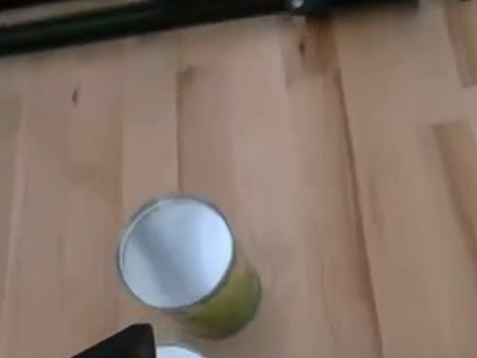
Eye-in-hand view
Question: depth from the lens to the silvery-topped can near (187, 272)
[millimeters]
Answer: Approximately 281 millimetres.

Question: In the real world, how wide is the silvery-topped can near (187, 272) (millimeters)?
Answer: About 60 millimetres.

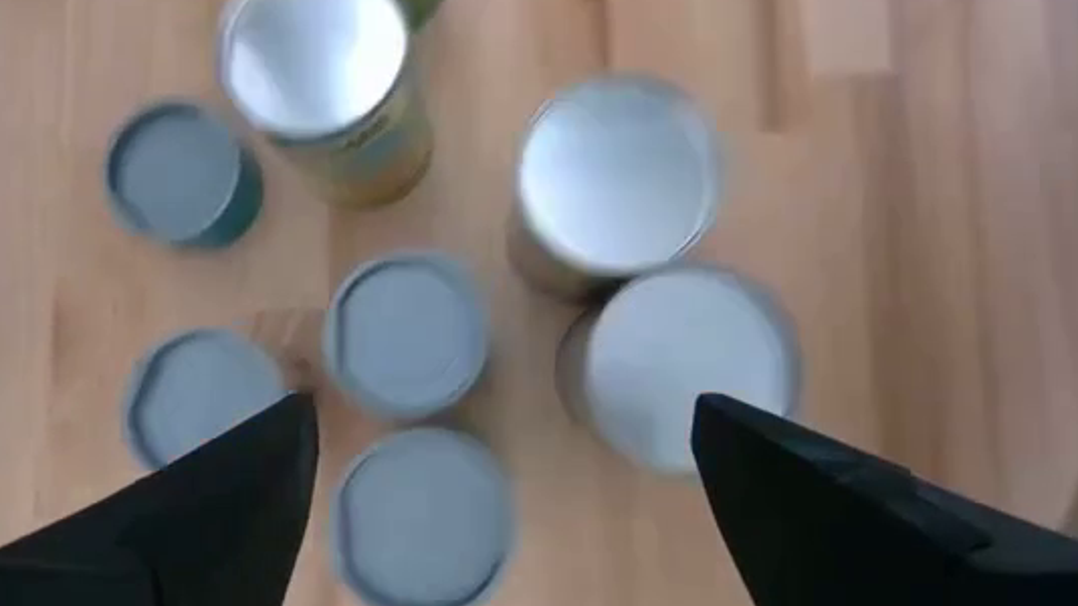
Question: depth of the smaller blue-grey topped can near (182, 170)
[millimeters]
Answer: Approximately 296 millimetres.

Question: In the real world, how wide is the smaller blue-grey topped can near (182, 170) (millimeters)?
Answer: About 69 millimetres.

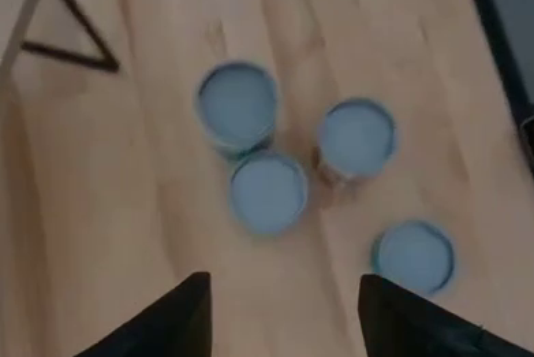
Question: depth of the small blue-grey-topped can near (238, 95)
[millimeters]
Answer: Approximately 338 millimetres.

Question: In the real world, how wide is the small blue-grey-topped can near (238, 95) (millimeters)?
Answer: About 60 millimetres.

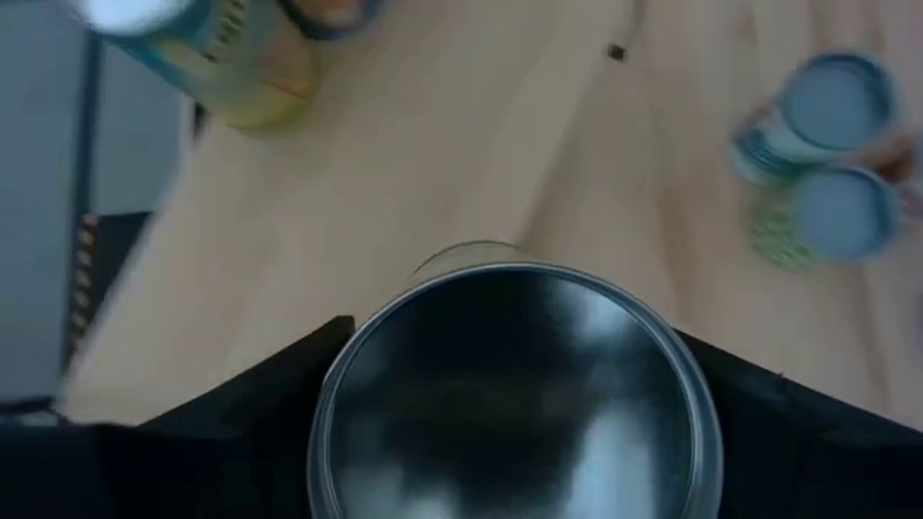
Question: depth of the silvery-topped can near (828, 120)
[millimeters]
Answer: Approximately 292 millimetres.

